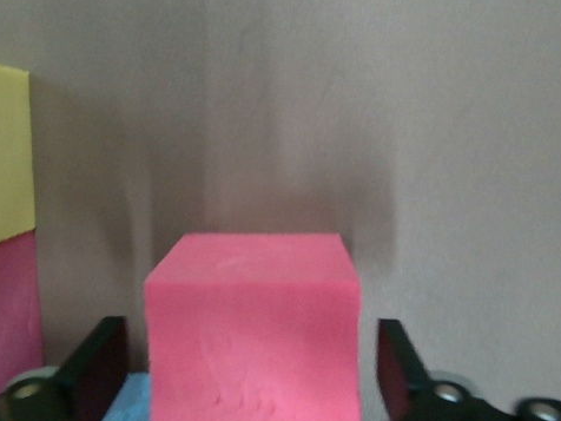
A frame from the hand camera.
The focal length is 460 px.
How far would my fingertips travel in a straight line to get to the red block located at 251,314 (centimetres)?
4.9 cm
